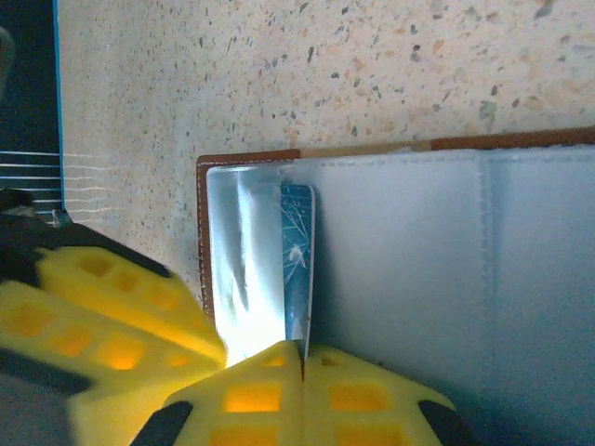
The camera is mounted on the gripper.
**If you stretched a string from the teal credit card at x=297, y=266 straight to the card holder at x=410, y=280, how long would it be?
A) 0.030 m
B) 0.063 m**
A)

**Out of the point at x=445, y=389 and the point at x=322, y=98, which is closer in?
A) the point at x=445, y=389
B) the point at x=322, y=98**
A)

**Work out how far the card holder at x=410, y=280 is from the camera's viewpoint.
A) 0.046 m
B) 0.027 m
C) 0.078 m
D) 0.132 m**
C)

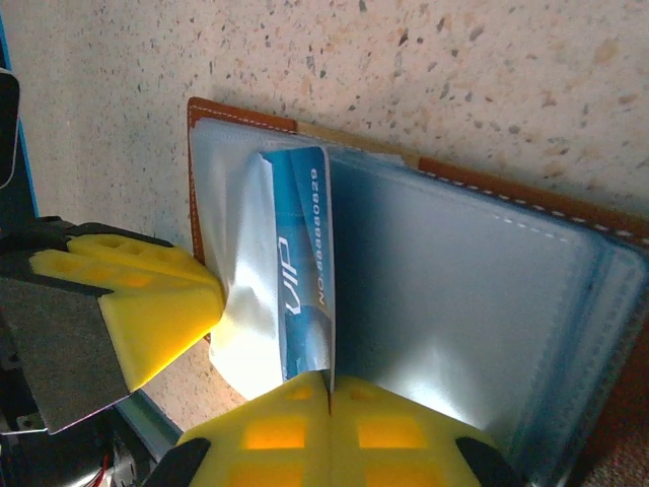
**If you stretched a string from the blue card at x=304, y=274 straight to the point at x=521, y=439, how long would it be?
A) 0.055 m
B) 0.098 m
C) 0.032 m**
A)

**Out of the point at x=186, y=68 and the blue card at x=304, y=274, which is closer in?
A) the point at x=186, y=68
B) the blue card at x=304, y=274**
B)

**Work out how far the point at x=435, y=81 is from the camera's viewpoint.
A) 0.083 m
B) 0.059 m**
A)

